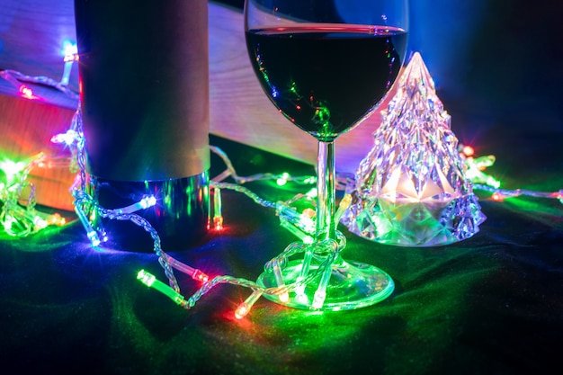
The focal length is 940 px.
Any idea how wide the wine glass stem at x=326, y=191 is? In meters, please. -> The wine glass stem at x=326, y=191: about 0.01 meters.
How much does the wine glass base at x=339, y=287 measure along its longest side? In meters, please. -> It comes to about 0.07 meters.
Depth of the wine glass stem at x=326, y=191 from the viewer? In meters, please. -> Somewhere near 0.46 meters.
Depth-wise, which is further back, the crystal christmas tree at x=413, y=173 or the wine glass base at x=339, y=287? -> It would be the crystal christmas tree.
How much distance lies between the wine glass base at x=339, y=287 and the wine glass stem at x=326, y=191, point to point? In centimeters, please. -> My estimate is 5 centimeters.
